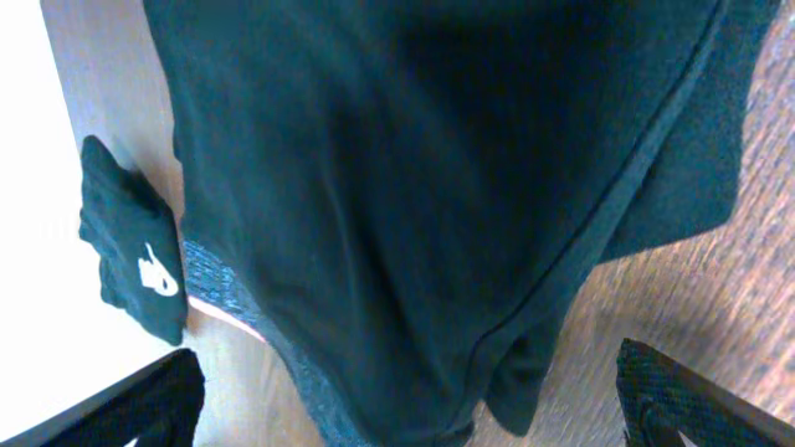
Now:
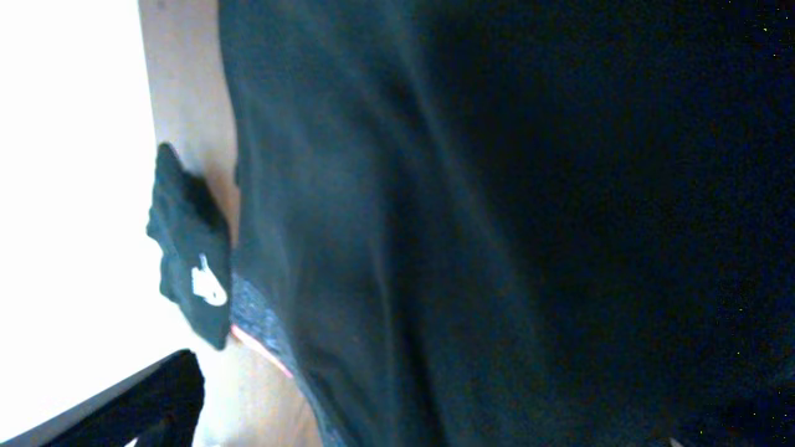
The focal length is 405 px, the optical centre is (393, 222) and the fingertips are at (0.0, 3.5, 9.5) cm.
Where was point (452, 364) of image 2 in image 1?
[405, 249]
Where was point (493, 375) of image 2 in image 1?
[445, 241]
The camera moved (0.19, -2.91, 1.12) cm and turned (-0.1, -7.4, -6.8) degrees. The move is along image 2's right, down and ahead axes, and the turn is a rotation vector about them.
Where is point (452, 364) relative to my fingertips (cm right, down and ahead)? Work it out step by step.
In image 1: (405, 249)
Lens distortion: small
Without the rotation = (405, 249) rotated by (0.1, 7.4, 6.8) degrees = (454, 253)
Parallax in y = 253 - 364 = -111 px
Pixels from centre = 253 - 222 = 31 px
Depth = (focal length * move down - pixels from centre * move ahead) / parallax = (405 * (-2.91) - 31 * 1.12) / (-111) = (-1178.55 - 34.72) / (-111) = -1213.27 / (-111) = 10.9 cm
Right of the camera = (x - centre x) * depth / focal length = (452 - 393) * 10.9 / 405 = 1.6 cm
Down from the camera = (y - centre y) * depth / focal length = (364 - 222) * 10.9 / 405 = 3.8 cm
Offset = (right, down, depth) - fingertips = (1.6, 3.8, 10.9) - (0.0, 3.5, 9.5) = (1.6, 0.3, 1.4) cm
Between the fingers? maybe
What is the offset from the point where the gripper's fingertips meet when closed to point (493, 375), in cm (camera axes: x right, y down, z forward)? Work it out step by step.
In image 1: (445, 241)
Lens distortion: small
Without the rotation = (445, 241) rotated by (0.1, 7.4, 6.8) degrees = (497, 250)
Parallax in y = 250 - 375 = -125 px
Pixels from centre = 250 - 222 = 28 px
Depth = (focal length * move down - pixels from centre * move ahead) / parallax = (405 * (-2.91) - 28 * 1.12) / (-125) = (-1178.55 - 31.36) / (-125) = -1209.91 / (-125) = 9.7 cm
Right of the camera = (x - centre x) * depth / focal length = (493 - 393) * 9.7 / 405 = 2.4 cm
Down from the camera = (y - centre y) * depth / focal length = (375 - 222) * 9.7 / 405 = 3.7 cm
Offset = (right, down, depth) - fingertips = (2.4, 3.7, 9.7) - (0.0, 3.5, 9.5) = (2.4, 0.2, 0.2) cm
Between the fingers? maybe
